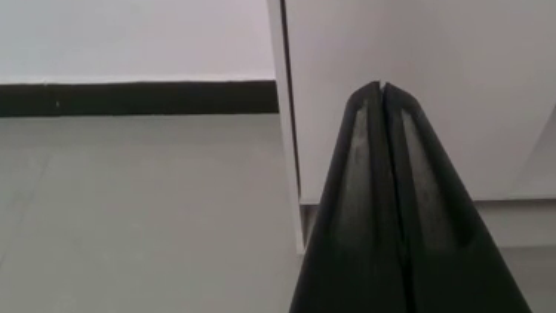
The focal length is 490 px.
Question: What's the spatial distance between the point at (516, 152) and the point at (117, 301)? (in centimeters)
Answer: 46.4 cm

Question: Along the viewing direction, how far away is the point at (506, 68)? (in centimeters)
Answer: 33.3 cm

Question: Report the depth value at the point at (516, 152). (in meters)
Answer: 0.412 m

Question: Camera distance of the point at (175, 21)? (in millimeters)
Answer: 609 mm

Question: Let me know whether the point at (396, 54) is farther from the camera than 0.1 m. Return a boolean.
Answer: True

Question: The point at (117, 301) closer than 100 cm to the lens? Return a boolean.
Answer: True

